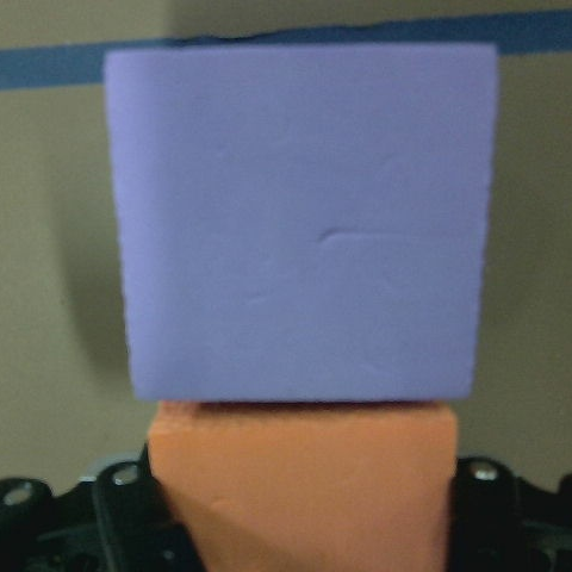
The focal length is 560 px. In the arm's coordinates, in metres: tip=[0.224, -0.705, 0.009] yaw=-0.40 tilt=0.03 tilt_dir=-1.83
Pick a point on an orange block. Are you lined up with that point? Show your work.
Orange block: pixel (303, 478)
Spot straight below the gripper: (289, 419)
Gap right in the picture ≈ 0.000 m
Gap up in the picture ≈ 0.015 m, ignoring height (the point only appears below the landing spot because of the viewpoint)
Picture right, in the arm's axes = (cos(yaw), sin(yaw)) = (cos(-0.40), sin(-0.40)) = (0.921, -0.389)
Picture up, in the arm's axes = (-sin(yaw), cos(yaw)) = (0.389, 0.921)
Move = gap right · picture right + gap up · picture up = 0.000 · (0.921, -0.389) + 0.015 · (0.389, 0.921) = (0.006, 0.014) m
New position = tip + move = (0.224, -0.705) + (0.006, 0.014) = (0.230, -0.691) m
Distance to move = √(0.006² + 0.014²) = 0.015 m
Lined up (within 0.02 m)? 0.015 < 0.02, so yes
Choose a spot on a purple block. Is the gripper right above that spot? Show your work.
Purple block: pixel (300, 221)
Spot straight below the gripper: (289, 419)
Gap right in the picture ≈ 0.000 m
Gap up in the picture ≈ 0.063 m
Picture right, in the arm's axes = (cos(yaw), sin(yaw)) = (cos(-0.40), sin(-0.40)) = (0.921, -0.389)
Picture up, in the arm's axes = (-sin(yaw), cos(yaw)) = (0.389, 0.921)
Move = gap right · picture right + gap up · picture up = 0.000 · (0.921, -0.389) + 0.063 · (0.389, 0.921) = (0.025, 0.058) m
New position = tip + move = (0.224, -0.705) + (0.025, 0.058) = (0.249, -0.647) m
Distance to move = √(0.025² + 0.058²) = 0.063 m
Lined up (within 0.02 m)? 0.063 ≥ 0.02, so no
